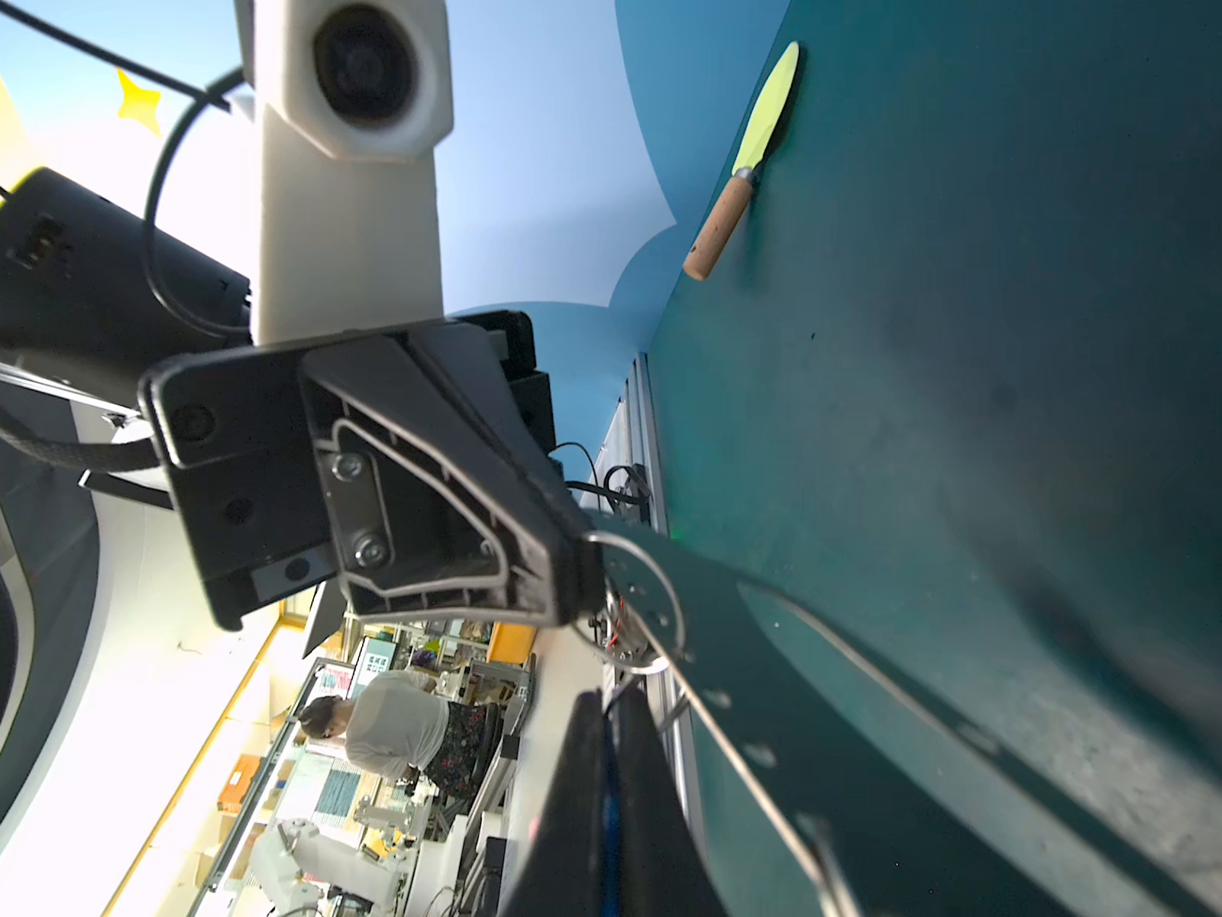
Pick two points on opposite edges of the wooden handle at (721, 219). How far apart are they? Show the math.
True span: about 8.6 cm
Edges: (691, 276), (745, 177)
Span in the image = sqrt((745 - 691)^2 + (276 - 177)^2) = 113 px
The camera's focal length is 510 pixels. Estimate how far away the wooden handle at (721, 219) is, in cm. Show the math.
Depth = focal length * true span / span in the image = 510 * 8.6 / 113 = 38.8 cm
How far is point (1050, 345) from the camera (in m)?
0.147
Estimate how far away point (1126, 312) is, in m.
0.131
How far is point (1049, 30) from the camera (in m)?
0.178
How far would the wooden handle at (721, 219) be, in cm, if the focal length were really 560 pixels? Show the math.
Depth = focal length * true span / span in the image = 560 * 8.6 / 113 = 42.6 cm
